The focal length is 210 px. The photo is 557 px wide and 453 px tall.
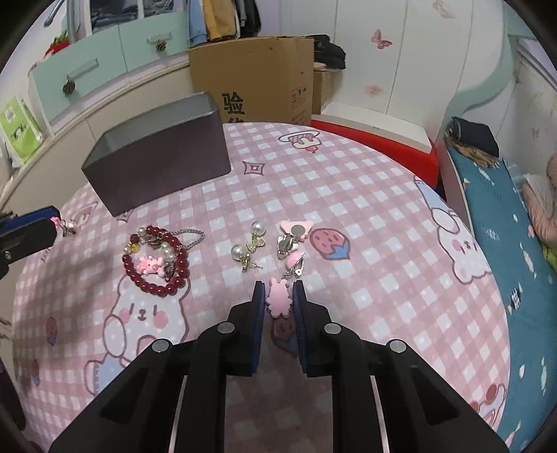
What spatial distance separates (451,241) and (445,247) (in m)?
0.013

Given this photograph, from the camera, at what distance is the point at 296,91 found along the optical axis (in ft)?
2.322

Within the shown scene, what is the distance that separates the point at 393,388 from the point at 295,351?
69 mm

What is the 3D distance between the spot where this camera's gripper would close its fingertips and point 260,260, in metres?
0.029

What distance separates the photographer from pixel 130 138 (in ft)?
0.666

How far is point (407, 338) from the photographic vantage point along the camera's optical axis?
0.354 feet

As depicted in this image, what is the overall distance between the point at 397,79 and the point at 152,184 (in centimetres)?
139.7

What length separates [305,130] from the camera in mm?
260

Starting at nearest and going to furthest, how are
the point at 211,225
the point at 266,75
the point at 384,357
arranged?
the point at 384,357 → the point at 211,225 → the point at 266,75

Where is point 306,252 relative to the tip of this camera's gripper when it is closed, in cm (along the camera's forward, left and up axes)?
(2.1, -1.8, 2.3)

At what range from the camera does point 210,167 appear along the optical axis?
0.194 meters

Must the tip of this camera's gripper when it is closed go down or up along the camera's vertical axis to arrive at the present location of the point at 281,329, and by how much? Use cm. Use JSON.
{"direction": "down", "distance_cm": 2.0}

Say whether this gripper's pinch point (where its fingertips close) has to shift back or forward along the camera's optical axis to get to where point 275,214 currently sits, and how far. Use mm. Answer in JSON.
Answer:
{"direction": "forward", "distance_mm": 43}

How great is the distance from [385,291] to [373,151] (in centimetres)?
17.8

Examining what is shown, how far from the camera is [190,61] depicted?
2.060 feet

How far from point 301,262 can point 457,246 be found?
0.148 meters

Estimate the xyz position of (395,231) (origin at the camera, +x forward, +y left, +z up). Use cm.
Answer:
(15.9, -9.5, 0.2)

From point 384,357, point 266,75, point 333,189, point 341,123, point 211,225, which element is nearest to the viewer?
point 384,357

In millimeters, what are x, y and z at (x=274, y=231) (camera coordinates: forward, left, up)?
(163, 3, 2)

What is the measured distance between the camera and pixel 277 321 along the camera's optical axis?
0.400ft

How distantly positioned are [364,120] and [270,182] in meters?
1.092

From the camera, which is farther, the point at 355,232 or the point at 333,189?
the point at 333,189

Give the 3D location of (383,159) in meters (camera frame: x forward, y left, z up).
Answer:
(0.221, -0.122, 0.087)

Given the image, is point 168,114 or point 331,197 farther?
point 168,114

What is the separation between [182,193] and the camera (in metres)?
0.193

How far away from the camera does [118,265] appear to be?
0.478 feet

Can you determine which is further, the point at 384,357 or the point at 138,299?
the point at 138,299
